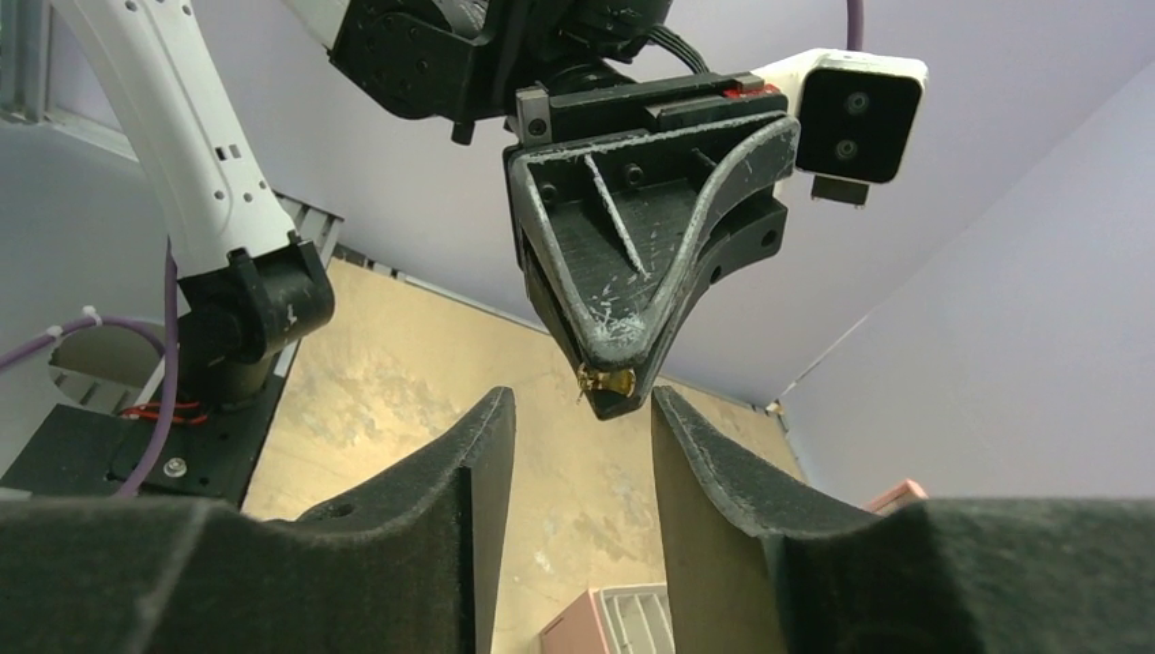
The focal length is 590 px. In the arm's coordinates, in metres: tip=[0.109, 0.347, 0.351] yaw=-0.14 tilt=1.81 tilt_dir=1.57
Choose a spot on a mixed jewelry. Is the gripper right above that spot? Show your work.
Mixed jewelry: at (606, 386)
Where the gripper would land: (582, 397)
Error right in the image ≈ 0.004 m
Error up in the image ≈ 0.001 m
Image right, in the arm's axes = (cos(yaw), sin(yaw)) = (cos(-0.14), sin(-0.14)) = (0.990, -0.140)
Image up, in the arm's axes = (-sin(yaw), cos(yaw)) = (0.140, 0.990)
Move = error right × image right + error up × image up = 0.004 × (0.990, -0.140) + 0.001 × (0.140, 0.990) = (0.004, 0.000) m
Target = tip + move = (0.109, 0.347) + (0.004, 0.000) = (0.113, 0.347) m
Length of the move = √(0.004² + 0.000²) = 0.004 m
Lined up (within 0.02 m)? 0.004 < 0.02, so yes
